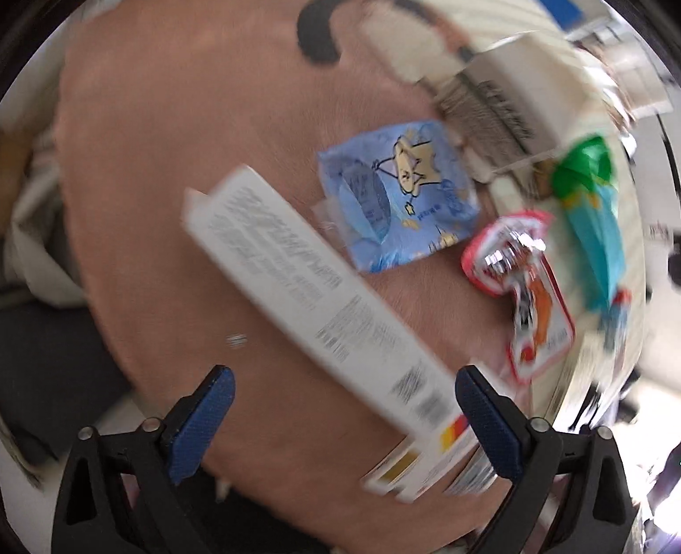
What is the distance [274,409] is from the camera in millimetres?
172

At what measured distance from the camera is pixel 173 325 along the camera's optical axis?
16.2 centimetres

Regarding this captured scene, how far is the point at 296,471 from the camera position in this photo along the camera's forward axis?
0.174 metres

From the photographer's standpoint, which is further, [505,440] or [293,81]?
[293,81]

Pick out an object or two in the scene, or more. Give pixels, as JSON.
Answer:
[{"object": "red pouch", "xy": [523, 293]}, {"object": "long white box", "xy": [315, 298]}, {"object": "blue wrapper", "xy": [399, 196]}, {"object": "green-blue bag", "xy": [594, 219]}]

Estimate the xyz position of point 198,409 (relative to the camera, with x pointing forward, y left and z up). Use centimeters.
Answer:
(7.8, 5.0, -4.6)

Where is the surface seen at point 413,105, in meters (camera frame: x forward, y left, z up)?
(0.200, -0.063, 0.152)

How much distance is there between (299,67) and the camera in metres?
0.183

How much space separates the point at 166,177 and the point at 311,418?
0.210 m

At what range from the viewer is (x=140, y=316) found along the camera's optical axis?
0.157m

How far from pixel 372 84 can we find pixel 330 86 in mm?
38

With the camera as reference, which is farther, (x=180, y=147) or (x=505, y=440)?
(x=180, y=147)

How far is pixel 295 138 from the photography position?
0.600 ft

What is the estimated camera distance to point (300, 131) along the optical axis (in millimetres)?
183

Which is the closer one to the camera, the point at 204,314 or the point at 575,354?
the point at 204,314

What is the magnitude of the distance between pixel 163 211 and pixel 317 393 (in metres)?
0.172

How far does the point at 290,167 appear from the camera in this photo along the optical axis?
0.183 meters

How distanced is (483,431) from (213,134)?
0.793 ft
